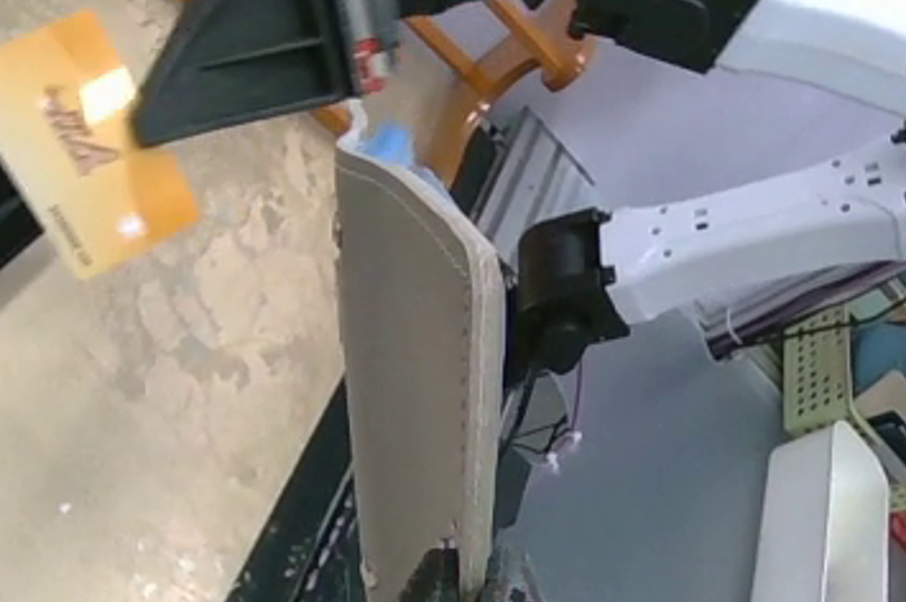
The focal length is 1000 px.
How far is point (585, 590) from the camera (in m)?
0.746
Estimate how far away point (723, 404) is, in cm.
100.4
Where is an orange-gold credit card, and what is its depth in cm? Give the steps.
Location: (49, 95)
Edges: (14, 179), (128, 111)
Span in pixels = √((128 - 14)² + (179 - 111)²) = 133 px
Physical span ≈ 4.8 cm
Distance from the camera = focal length · physical span / span in pixels = 1000 · 4.8 / 133 = 36.1 cm
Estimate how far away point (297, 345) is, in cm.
63.8
